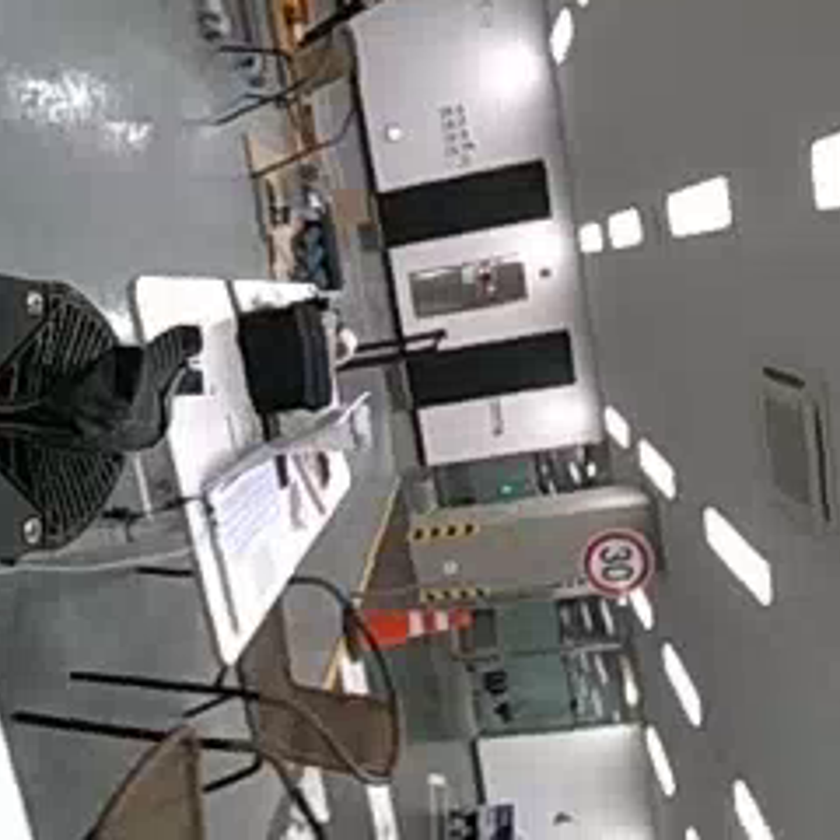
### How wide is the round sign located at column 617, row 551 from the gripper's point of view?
About 44.2 centimetres.

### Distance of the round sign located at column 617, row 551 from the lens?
About 508.8 centimetres.

